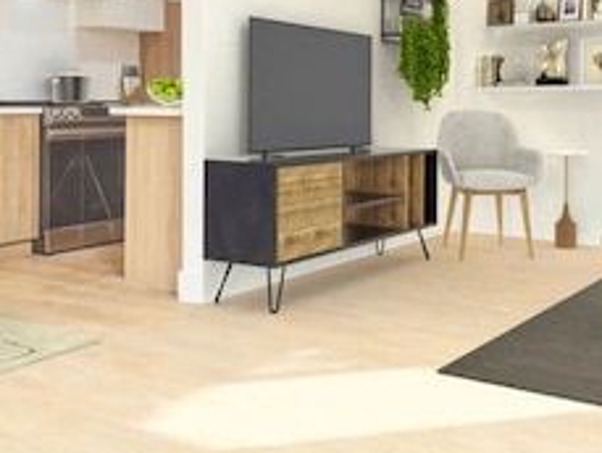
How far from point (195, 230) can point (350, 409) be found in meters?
1.89

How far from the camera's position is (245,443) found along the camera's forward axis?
2755mm

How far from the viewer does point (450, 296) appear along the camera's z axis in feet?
15.5

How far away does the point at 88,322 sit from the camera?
4259mm

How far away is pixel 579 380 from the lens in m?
3.26

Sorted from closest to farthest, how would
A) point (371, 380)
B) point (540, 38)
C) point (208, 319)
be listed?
point (371, 380) → point (208, 319) → point (540, 38)

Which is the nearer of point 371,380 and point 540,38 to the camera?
point 371,380

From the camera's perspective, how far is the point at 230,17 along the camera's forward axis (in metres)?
4.63

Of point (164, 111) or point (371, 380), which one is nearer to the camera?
point (371, 380)

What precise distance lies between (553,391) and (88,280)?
120 inches

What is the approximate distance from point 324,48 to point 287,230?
1.31 metres

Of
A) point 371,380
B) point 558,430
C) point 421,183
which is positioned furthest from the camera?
point 421,183

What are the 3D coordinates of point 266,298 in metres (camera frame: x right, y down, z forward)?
(-0.17, 0.38, 4.82)

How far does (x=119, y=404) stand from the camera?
10.3 ft

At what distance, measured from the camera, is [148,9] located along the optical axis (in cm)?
722

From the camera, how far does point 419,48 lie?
19.8ft

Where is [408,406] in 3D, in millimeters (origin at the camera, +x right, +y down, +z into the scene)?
(379, 609, 3043)

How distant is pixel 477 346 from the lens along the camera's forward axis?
376 cm

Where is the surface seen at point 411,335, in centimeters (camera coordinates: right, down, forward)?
(51, 48, 397)

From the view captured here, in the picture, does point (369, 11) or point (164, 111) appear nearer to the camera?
point (164, 111)

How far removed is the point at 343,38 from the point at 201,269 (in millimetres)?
1709

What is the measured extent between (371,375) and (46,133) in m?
3.62

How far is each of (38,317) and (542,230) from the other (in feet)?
12.9
